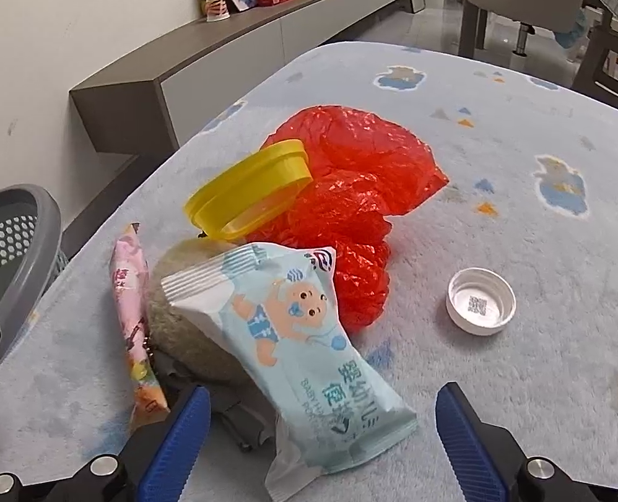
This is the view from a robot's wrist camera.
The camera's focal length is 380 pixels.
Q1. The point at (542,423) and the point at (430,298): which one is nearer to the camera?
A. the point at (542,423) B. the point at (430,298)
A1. A.

